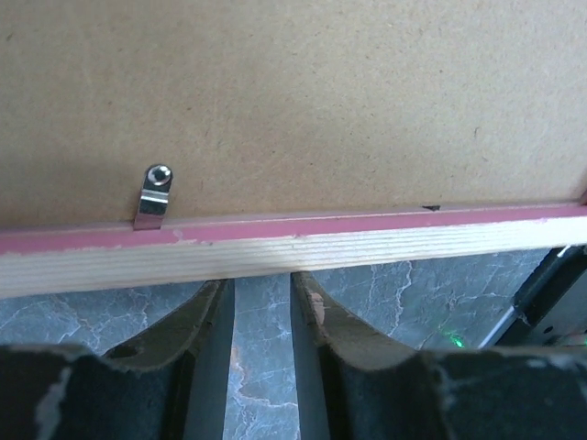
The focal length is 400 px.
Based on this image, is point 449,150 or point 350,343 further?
point 449,150

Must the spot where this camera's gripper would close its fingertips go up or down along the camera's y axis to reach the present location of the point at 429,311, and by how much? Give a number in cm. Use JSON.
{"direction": "down", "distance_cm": 2.8}

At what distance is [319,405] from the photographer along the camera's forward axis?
69 millimetres

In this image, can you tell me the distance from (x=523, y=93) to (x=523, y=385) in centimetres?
13.9

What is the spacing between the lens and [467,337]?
0.238 meters

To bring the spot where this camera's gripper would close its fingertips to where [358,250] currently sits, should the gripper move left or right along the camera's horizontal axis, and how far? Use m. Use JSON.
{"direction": "right", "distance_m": 0.036}

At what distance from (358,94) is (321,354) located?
84 mm

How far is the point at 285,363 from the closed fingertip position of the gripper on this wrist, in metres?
0.070

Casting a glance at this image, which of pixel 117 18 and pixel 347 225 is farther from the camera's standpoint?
pixel 347 225

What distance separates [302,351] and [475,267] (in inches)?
5.16

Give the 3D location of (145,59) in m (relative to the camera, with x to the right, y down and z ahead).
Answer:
(-0.038, -0.041, 0.099)

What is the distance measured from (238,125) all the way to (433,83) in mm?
65

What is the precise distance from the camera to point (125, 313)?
14.3 centimetres

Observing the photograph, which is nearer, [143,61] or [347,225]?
[143,61]

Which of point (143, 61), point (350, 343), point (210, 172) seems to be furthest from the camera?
point (210, 172)

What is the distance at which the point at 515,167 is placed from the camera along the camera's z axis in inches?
6.48

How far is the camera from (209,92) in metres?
0.109

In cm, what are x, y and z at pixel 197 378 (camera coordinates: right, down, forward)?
(-1.6, 2.6, 6.5)

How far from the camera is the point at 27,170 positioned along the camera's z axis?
0.339 feet

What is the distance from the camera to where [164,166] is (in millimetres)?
116

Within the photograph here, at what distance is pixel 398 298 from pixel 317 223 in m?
0.074

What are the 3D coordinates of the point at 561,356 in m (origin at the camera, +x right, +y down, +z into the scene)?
(0.023, 0.012, 0.035)

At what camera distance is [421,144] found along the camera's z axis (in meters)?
0.143

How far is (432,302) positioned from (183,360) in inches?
6.66

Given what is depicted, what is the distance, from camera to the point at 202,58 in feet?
0.340

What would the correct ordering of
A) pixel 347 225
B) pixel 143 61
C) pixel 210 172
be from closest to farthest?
pixel 143 61, pixel 210 172, pixel 347 225

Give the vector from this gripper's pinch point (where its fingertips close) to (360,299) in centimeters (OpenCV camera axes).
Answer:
(4.3, 1.7, 3.5)
